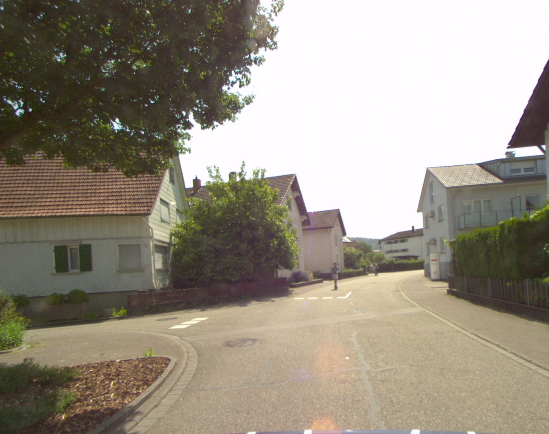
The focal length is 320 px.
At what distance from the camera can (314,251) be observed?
41.3m

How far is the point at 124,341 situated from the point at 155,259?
9.55 m

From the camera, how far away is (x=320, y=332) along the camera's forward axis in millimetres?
7820

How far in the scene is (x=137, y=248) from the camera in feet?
55.0

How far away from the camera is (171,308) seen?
14.2 metres

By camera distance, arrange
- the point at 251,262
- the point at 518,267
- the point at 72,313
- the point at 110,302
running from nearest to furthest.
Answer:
the point at 518,267
the point at 72,313
the point at 110,302
the point at 251,262

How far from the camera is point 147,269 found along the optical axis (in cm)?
1654

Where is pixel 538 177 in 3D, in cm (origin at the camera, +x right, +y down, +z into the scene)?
(2008, -305, 2302)

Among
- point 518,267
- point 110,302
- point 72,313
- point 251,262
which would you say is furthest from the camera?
point 251,262

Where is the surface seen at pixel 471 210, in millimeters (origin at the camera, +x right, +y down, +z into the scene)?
(15706, -531, 24259)

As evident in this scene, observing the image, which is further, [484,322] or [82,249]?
[82,249]

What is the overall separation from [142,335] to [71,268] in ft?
32.0

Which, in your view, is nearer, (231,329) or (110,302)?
(231,329)

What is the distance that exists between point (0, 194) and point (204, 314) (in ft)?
41.8

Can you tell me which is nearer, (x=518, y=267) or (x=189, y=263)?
(x=518, y=267)

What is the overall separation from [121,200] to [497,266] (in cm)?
1674

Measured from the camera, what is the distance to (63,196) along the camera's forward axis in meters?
17.8

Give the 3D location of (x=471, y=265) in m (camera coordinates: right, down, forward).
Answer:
(7.23, 1.74, 10.85)

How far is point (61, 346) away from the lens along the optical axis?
8.34 meters

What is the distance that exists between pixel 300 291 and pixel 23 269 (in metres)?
14.9

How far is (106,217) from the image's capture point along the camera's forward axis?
1615cm

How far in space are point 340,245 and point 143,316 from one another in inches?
1405

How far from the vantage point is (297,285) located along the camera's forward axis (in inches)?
952
